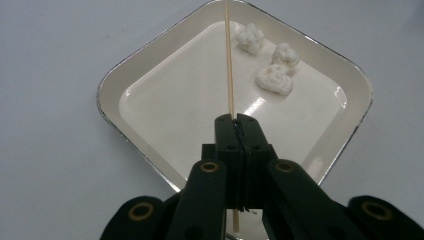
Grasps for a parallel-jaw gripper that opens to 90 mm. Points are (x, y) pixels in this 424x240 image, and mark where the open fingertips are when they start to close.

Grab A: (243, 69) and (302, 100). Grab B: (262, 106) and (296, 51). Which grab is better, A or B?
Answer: A

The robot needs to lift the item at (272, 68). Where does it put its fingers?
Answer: [[231, 64], [320, 89]]

